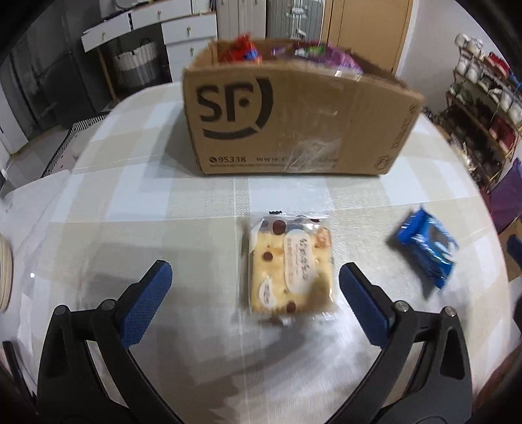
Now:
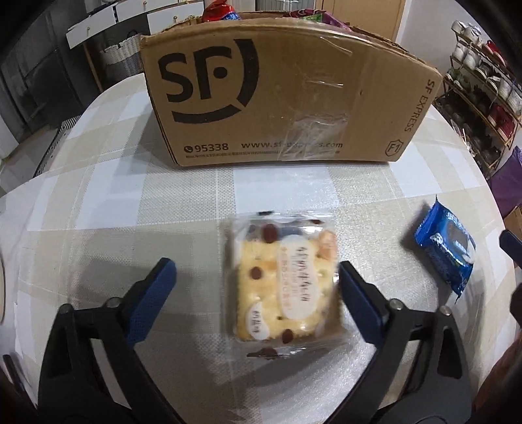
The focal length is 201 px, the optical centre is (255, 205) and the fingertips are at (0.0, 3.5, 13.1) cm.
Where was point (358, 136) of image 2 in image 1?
[351, 153]
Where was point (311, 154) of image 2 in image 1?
[311, 167]
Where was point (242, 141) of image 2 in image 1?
[257, 155]
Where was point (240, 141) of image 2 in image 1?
[255, 155]
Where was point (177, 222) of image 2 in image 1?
[201, 218]
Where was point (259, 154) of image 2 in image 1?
[269, 166]
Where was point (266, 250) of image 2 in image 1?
[275, 240]
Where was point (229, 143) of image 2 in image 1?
[246, 157]
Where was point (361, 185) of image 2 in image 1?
[353, 194]
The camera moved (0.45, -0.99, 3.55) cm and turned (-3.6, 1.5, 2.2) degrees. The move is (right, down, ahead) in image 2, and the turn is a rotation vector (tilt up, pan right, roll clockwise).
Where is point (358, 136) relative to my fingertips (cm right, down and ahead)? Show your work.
In image 1: (351, 153)
Lens distortion: too large to triangulate
Depth ≈ 13.8 cm
Right of the camera ≈ 8.2 cm
Down from the camera ≈ -5.5 cm
Offset = (right, down, depth) − fingertips = (8.2, -5.5, 13.8) − (0.0, 3.5, 13.1) = (8.2, -9.0, 0.7) cm
Is that point where the fingertips would close? no
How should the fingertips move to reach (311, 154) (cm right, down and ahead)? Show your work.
In image 1: (311, 167)
Lens distortion: small
Corrected for the turn = (311, 167) rotated by (3.6, -1.5, -2.2) degrees = (304, 152)
Disparity in x = 304 − 311 = -7 px, too small to triangulate
Depth ≈ 15.5 cm
Right of the camera ≈ 4.5 cm
Down from the camera ≈ -4.1 cm
Offset = (right, down, depth) − fingertips = (4.5, -4.1, 15.5) − (0.0, 3.5, 13.1) = (4.5, -7.6, 2.4) cm
Is that point where the fingertips would close? no
